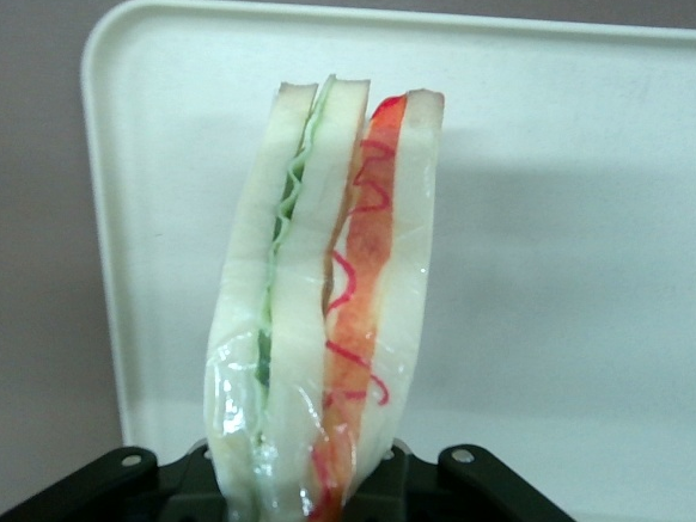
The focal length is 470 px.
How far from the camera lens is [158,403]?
0.833 feet

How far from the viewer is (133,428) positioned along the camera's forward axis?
26.0 cm

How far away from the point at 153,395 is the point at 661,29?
0.291 meters

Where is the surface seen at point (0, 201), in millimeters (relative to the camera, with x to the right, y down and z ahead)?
(-170, -29, 223)

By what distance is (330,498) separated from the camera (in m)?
0.097

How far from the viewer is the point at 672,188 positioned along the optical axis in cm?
20.4

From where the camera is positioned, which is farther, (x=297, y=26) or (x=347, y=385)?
(x=297, y=26)

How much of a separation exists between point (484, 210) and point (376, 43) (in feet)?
0.282

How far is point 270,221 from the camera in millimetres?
113

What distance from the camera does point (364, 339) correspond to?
0.346 ft

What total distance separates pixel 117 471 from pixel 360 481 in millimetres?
57

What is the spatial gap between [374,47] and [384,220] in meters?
0.111

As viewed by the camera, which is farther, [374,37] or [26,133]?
[26,133]

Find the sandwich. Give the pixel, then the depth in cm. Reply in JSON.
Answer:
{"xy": [327, 311], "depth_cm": 10.7}

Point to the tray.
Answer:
(577,214)

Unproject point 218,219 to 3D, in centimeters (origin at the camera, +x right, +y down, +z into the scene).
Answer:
(-6.1, -2.0, 21.8)

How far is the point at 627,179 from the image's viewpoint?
20.4 centimetres

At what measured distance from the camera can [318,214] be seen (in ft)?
0.368
